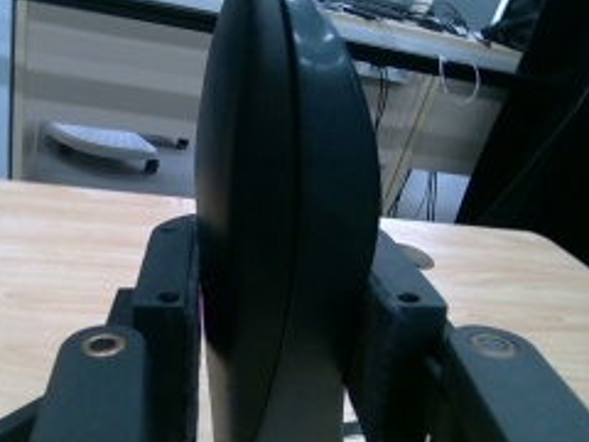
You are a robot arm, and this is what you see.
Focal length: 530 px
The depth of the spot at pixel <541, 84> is 1.41 meters.
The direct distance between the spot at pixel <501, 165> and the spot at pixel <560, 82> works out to 0.24 meters.
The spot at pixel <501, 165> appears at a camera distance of 1.52 meters.
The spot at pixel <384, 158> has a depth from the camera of 1.73 meters.
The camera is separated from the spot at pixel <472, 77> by 1.34 meters.
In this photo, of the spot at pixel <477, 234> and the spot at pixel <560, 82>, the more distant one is the spot at pixel <560, 82>.
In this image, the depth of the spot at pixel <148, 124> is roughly 1.50 meters.
